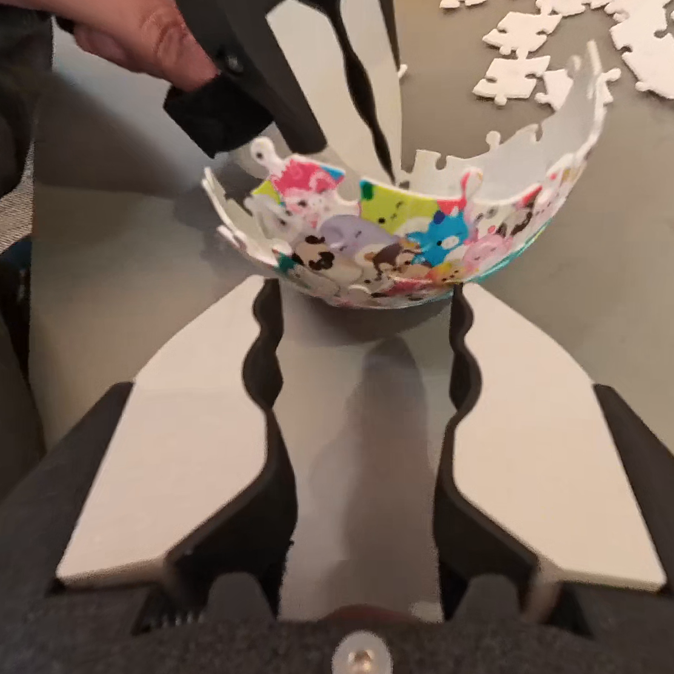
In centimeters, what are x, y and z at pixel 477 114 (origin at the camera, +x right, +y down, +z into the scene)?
(6.9, -10.9, 23.2)

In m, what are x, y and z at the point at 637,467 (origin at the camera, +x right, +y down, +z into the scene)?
(0.046, 0.020, 0.073)

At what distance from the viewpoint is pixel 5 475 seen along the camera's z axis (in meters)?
0.180

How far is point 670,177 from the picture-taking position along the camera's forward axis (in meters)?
0.202

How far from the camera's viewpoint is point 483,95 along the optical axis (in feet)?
0.766

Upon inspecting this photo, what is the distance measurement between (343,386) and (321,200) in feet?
0.283

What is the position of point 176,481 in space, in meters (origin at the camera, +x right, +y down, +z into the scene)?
(-0.023, 0.021, 0.074)

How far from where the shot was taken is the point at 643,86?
8.52 inches

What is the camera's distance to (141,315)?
218mm

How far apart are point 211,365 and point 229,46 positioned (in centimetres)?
9.1

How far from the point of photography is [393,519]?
16.9 cm

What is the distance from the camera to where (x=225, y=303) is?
114 mm

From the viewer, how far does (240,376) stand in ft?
0.305

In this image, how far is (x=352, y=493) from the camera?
0.174 m
